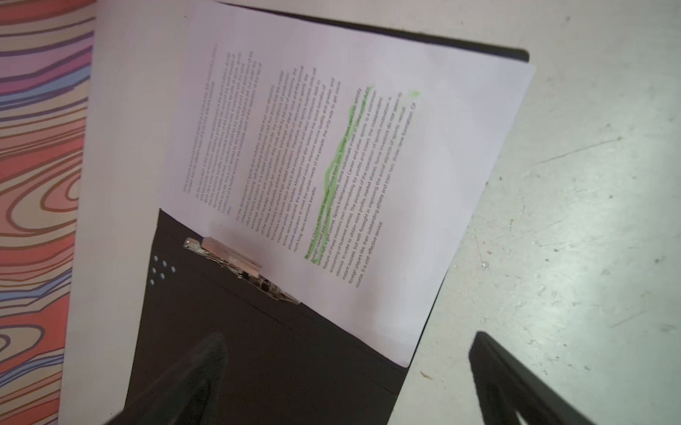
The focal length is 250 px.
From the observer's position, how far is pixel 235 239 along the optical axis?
25.5 cm

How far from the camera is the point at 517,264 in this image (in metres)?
0.17

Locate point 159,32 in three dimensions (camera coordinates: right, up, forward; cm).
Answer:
(-20.3, 18.9, 27.8)

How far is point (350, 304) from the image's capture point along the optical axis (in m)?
0.21

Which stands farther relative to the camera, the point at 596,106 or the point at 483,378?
the point at 596,106

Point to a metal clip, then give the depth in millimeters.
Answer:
[233,260], 250 millimeters

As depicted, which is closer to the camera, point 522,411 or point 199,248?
point 522,411

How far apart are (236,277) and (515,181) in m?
0.26

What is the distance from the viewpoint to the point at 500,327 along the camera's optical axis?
0.18 metres

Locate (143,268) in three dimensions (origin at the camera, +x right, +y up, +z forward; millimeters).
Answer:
(-247, -66, 314)

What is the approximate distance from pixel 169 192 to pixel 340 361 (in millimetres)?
253

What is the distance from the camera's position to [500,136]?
168mm

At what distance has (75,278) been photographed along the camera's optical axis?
1.221 ft

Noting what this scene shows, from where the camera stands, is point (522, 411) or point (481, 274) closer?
point (522, 411)

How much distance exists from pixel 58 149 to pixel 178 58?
243 mm

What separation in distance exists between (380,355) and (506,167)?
0.551 ft

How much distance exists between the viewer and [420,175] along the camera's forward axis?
187mm

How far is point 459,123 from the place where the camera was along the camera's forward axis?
0.17 metres
